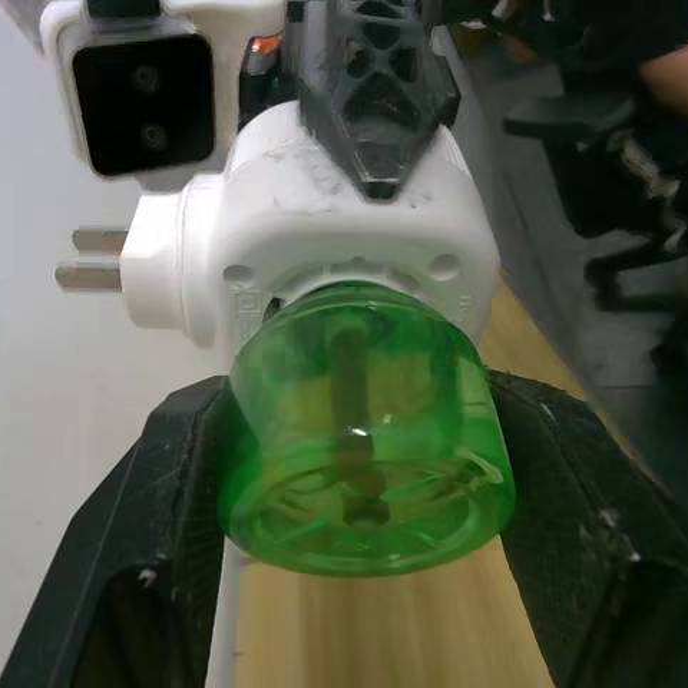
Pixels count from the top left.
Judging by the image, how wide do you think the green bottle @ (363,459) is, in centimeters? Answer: 3.6 cm
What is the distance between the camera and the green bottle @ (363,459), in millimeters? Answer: 69 mm
